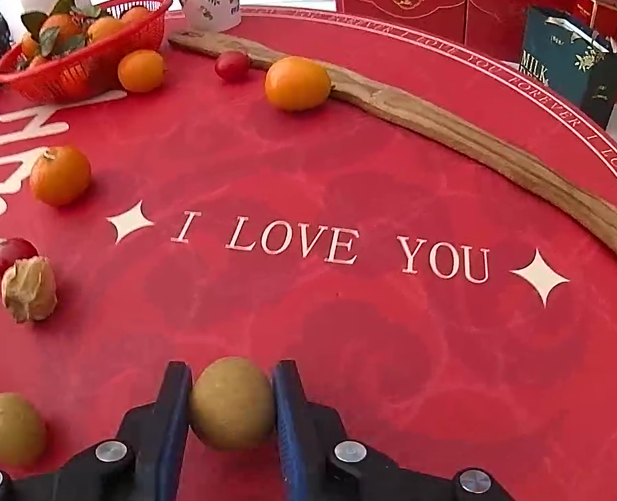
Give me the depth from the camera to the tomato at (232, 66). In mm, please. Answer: about 257 mm
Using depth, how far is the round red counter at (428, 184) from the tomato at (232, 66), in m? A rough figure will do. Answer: about 0.16 m
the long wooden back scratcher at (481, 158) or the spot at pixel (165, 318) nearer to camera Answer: the spot at pixel (165, 318)
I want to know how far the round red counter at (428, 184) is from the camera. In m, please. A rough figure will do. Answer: about 0.19 m
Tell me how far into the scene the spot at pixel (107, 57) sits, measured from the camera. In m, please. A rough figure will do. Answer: about 0.25 m
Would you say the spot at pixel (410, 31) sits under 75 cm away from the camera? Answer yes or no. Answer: yes
